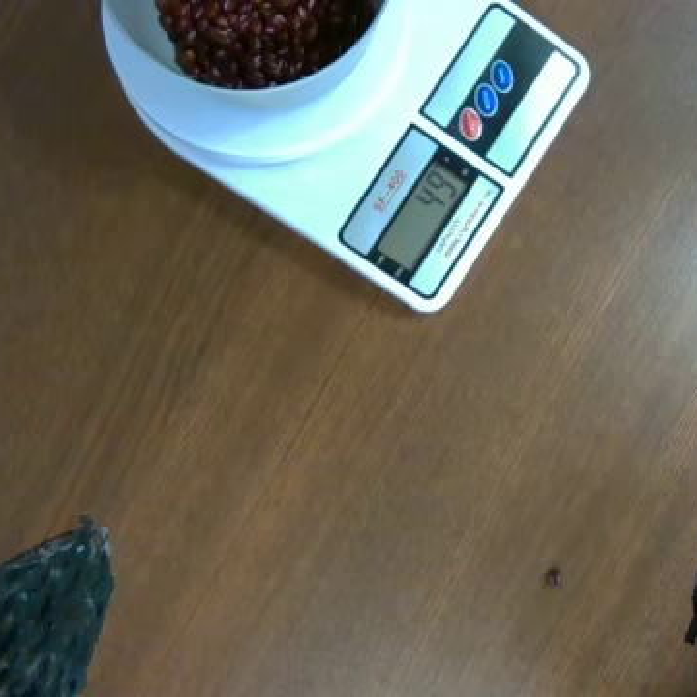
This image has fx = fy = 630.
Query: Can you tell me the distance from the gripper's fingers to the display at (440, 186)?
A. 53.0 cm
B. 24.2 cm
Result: B
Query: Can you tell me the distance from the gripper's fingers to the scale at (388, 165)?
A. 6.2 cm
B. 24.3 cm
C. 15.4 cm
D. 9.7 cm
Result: B
